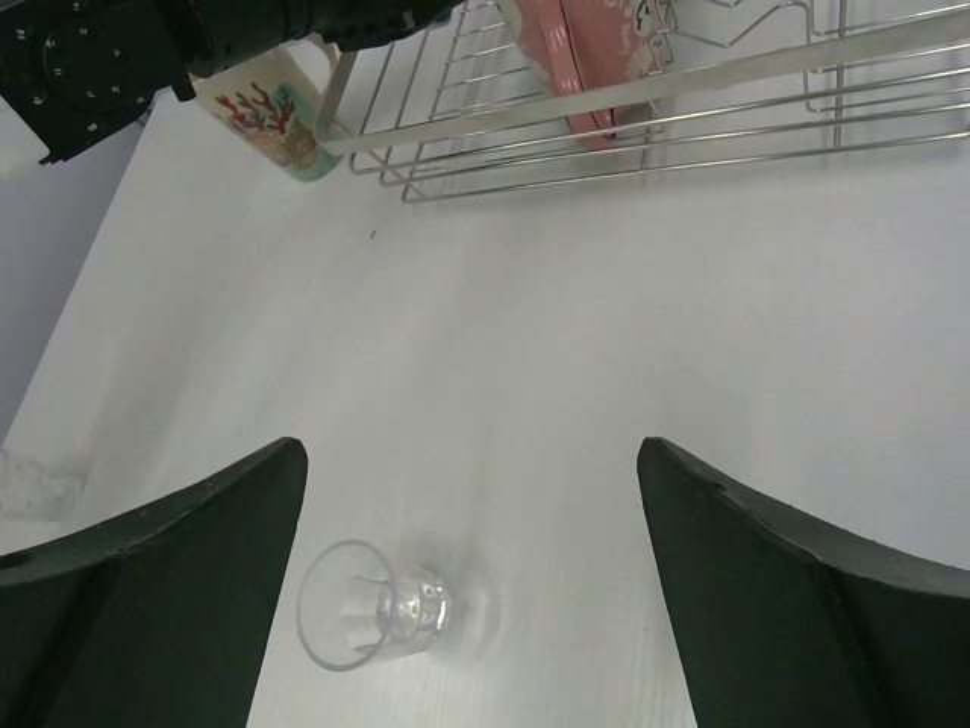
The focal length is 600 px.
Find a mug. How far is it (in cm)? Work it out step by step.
Location: (264, 99)
Edges: (249, 142), (305, 75)
Apparent span = √((305 − 249)² + (142 − 75)²) = 87 px
Actual span ≈ 7.8 cm
Depth = focal length × actual span ÷ apparent span = 600 × 7.8 ÷ 87 = 53.8 cm
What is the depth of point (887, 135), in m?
0.34
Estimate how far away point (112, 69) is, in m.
0.27
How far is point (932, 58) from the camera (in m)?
0.34
